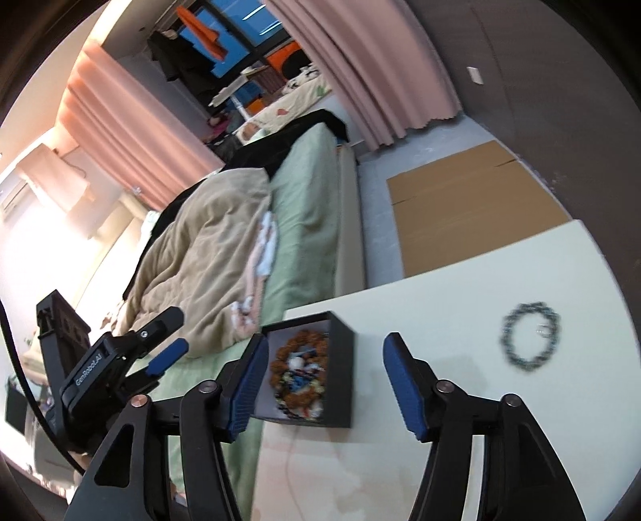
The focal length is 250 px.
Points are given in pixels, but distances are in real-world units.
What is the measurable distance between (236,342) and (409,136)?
5.254 ft

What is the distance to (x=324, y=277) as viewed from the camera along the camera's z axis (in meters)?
0.572

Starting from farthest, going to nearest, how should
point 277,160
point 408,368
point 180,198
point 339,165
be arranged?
point 339,165
point 277,160
point 180,198
point 408,368

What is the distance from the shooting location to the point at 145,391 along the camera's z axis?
0.188 meters

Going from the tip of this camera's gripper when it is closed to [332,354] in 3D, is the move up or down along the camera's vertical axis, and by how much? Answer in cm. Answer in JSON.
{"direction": "down", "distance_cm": 3.8}

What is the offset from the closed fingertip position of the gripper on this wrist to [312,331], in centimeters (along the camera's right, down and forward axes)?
(-1.4, 2.8, 15.3)

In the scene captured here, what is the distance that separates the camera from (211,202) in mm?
613

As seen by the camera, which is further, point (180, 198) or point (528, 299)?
point (180, 198)

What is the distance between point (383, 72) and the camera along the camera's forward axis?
1025 mm

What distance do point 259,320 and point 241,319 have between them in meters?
0.032

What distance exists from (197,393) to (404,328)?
8.99 inches

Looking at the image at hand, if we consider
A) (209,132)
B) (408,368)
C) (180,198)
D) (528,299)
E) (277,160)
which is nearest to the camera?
(408,368)

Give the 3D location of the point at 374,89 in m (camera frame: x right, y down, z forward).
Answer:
(0.291, -1.070, 1.098)

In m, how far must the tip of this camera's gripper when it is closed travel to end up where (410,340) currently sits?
0.149

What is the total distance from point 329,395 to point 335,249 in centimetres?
50.7

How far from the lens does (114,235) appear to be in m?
1.638

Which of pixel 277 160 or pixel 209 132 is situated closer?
pixel 277 160

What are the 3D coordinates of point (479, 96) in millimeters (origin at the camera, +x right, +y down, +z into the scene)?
(792, -912, 817)

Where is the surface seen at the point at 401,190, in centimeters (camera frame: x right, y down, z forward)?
(38.4, -42.2, 112.8)

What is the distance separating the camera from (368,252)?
3.340 ft

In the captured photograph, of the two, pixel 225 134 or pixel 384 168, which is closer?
pixel 384 168

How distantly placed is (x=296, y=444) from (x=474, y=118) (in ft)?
5.563

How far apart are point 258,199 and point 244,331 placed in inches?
15.99

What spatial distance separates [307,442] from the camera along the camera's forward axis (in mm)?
233

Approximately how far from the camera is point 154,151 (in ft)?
4.799

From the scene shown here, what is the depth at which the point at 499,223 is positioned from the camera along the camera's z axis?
703 mm

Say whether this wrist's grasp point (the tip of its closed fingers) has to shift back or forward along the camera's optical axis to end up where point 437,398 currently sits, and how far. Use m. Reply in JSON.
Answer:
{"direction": "back", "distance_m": 0.059}
